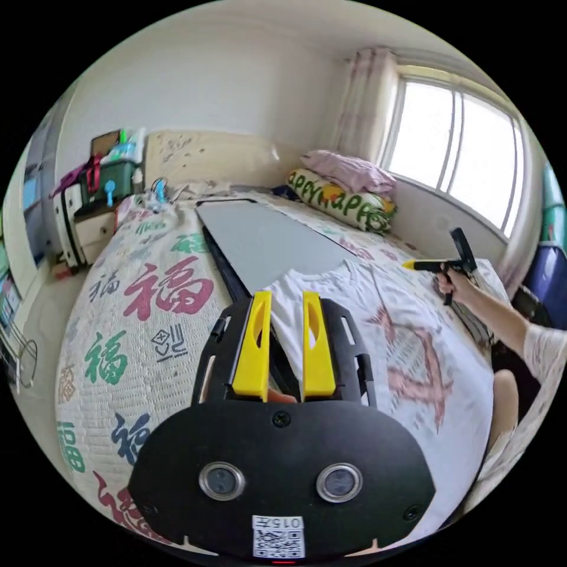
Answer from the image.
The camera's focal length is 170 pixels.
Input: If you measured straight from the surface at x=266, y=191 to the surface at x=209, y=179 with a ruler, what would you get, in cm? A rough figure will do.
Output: About 76 cm.
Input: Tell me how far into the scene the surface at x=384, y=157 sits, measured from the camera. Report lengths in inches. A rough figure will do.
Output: 68 in, roughly.
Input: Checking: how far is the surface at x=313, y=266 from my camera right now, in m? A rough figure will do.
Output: About 0.63 m.
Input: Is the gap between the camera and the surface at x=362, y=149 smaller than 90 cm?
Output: no
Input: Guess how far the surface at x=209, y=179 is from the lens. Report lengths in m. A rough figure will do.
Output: Close to 1.58 m.
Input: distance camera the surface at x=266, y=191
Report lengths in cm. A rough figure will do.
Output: The depth is 202 cm.
